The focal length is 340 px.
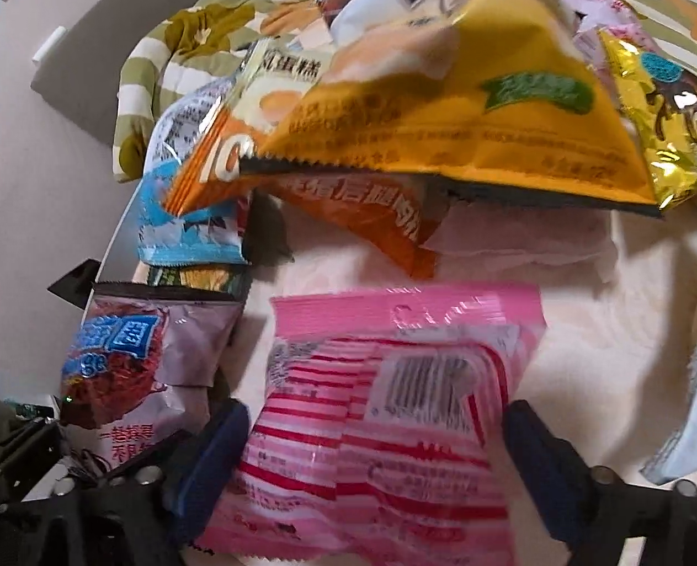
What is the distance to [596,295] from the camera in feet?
0.386

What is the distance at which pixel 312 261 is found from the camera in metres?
0.175

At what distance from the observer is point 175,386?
4.67 inches

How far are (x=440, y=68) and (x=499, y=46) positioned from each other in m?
0.016

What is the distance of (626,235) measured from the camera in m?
0.117

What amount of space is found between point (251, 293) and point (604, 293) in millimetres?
177

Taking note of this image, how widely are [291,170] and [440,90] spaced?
0.041 meters

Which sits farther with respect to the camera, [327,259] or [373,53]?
[327,259]

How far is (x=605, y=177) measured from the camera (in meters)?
0.070

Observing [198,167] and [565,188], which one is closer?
[565,188]

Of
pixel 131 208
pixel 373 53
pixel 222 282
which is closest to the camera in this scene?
pixel 373 53

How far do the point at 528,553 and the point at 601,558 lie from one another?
87 mm

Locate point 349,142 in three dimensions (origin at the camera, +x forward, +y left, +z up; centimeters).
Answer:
(7.9, 0.0, 3.5)

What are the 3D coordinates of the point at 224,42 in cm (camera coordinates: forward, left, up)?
(60.8, 29.6, 56.5)

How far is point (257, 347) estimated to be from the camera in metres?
0.175

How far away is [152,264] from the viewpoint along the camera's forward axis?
0.637 ft

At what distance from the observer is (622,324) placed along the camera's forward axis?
0.357 ft

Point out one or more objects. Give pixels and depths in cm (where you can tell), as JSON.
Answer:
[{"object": "yellow bag", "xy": [456, 118], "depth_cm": 7.3}, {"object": "pink striped bag", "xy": [384, 421]}, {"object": "gold bag", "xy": [676, 118]}]
